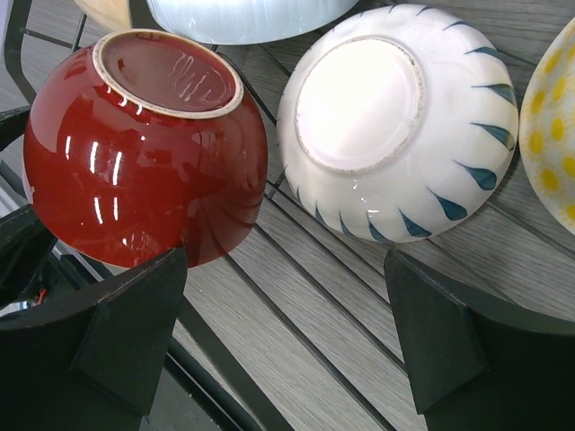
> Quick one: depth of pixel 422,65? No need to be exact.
about 12 cm
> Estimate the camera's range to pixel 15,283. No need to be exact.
about 18 cm
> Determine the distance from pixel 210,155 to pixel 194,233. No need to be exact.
about 3 cm
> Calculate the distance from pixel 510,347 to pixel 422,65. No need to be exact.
about 10 cm
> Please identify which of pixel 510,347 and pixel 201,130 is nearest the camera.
pixel 510,347
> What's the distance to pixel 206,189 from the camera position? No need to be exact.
about 14 cm
